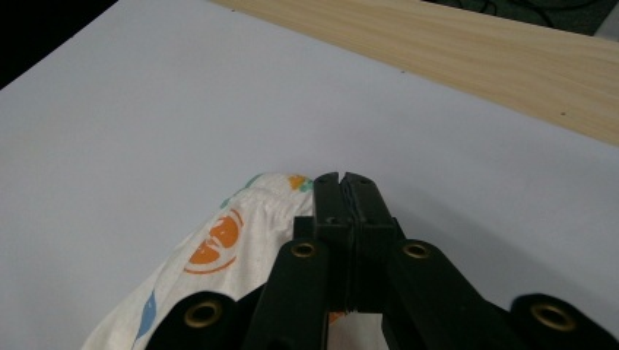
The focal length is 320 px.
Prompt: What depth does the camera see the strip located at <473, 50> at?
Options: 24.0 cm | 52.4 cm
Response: 24.0 cm

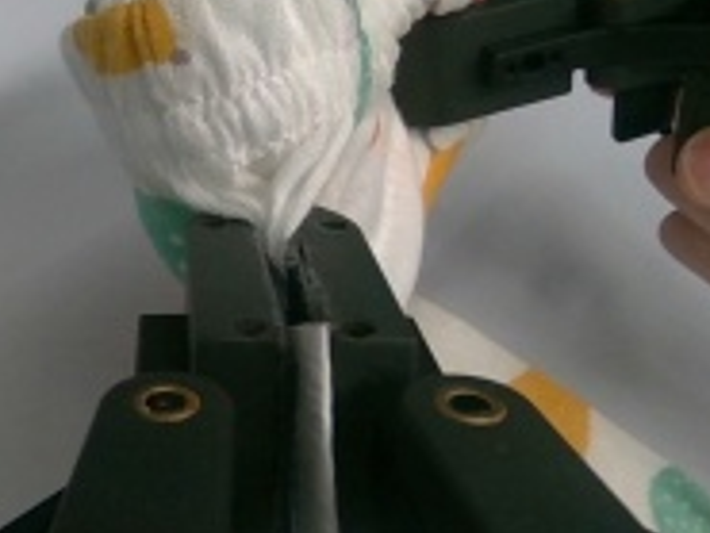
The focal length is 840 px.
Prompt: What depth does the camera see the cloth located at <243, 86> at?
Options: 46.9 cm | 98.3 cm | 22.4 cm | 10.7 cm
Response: 10.7 cm

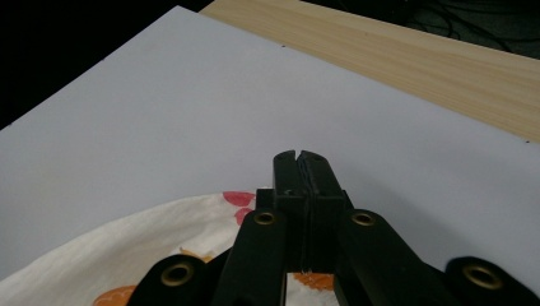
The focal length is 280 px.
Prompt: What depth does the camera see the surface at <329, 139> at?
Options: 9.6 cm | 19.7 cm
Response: 19.7 cm

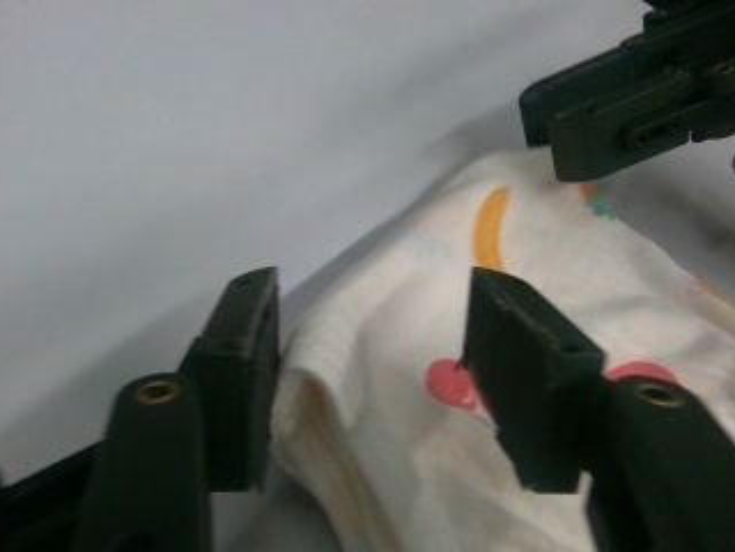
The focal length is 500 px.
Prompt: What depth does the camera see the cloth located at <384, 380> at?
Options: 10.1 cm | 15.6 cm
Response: 10.1 cm

